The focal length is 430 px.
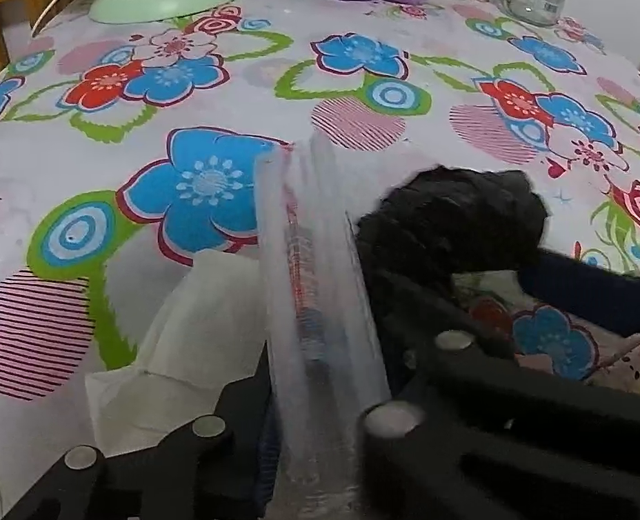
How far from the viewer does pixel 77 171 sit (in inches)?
7.57

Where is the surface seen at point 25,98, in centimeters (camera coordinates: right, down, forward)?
(-21.7, -11.4, 24.0)

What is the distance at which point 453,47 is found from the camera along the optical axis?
32.1cm

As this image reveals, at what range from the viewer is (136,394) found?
4.12 inches

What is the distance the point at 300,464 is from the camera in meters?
0.076

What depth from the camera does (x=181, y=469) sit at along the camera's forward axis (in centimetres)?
6.5

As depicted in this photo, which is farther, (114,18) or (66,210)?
(114,18)

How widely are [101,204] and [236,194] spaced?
0.215 ft

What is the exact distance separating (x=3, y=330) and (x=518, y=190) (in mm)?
198

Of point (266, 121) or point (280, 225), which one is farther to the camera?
point (266, 121)

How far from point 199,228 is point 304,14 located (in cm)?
27.5

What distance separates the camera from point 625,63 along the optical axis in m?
0.396

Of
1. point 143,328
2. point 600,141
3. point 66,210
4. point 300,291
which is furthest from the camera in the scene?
point 600,141

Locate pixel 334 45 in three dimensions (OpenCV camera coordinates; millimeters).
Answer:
(11, -165, 300)

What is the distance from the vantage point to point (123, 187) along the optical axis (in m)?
0.187

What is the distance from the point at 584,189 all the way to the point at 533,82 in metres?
0.138

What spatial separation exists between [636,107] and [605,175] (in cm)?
17.2

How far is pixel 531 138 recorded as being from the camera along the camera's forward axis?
0.239 m

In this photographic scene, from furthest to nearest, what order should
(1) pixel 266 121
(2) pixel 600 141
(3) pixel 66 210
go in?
(2) pixel 600 141
(1) pixel 266 121
(3) pixel 66 210

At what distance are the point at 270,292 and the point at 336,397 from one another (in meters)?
0.029

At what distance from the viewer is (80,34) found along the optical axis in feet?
1.028

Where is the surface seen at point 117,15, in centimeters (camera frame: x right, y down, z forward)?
(-19.9, -23.4, 32.8)
